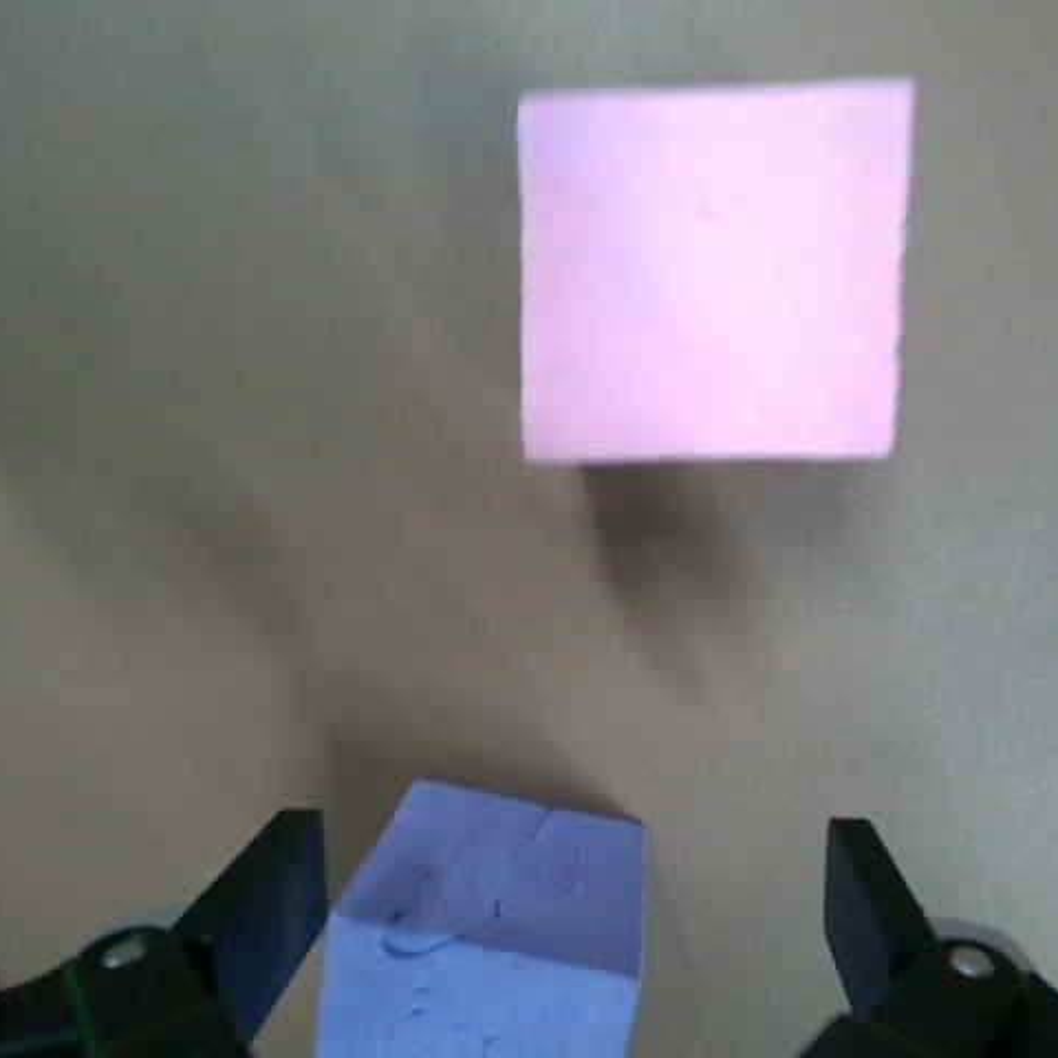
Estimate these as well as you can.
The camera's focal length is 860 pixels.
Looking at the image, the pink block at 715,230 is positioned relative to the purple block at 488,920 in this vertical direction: up.
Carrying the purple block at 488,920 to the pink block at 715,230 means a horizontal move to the right in the frame.
